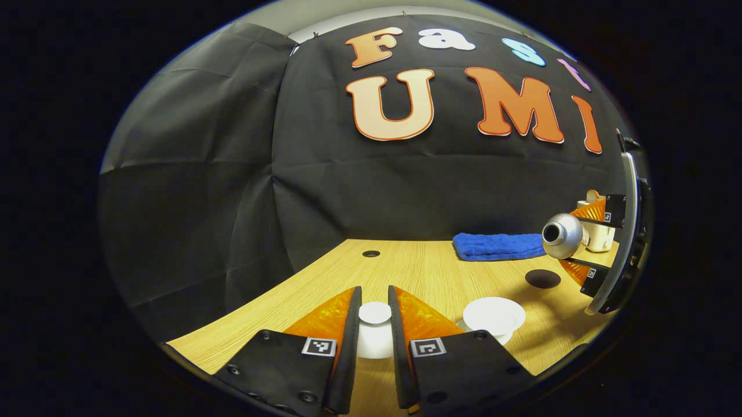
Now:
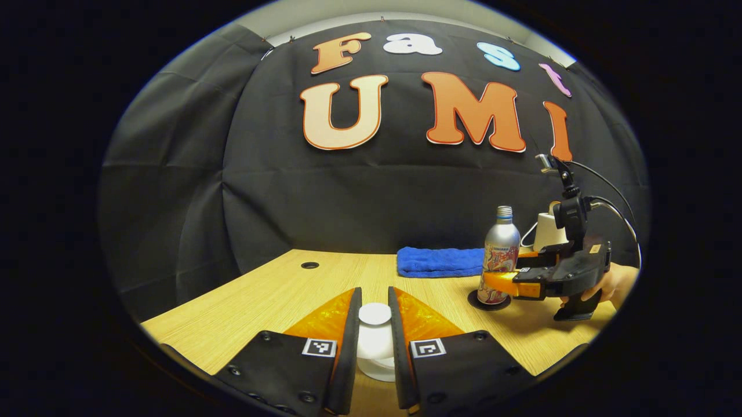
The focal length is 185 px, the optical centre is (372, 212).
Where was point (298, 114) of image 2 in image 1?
[347, 107]
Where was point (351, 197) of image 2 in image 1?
[408, 186]
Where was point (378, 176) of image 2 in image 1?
[433, 166]
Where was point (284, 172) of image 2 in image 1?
[339, 164]
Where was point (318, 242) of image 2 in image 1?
[375, 231]
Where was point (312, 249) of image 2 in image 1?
[368, 239]
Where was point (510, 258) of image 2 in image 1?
moved
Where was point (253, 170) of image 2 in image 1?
[306, 163]
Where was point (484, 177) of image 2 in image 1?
[530, 167]
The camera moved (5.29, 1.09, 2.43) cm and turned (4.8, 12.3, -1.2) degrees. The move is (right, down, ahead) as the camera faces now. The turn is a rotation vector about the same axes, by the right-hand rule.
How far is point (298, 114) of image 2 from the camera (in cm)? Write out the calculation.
Same point in image 1: (347, 107)
Lens distortion: too large to triangulate
Estimated depth ~ 46.4 cm
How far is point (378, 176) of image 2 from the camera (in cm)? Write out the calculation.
Same point in image 1: (433, 166)
Lens distortion: too large to triangulate
Estimated depth ~ 52.3 cm
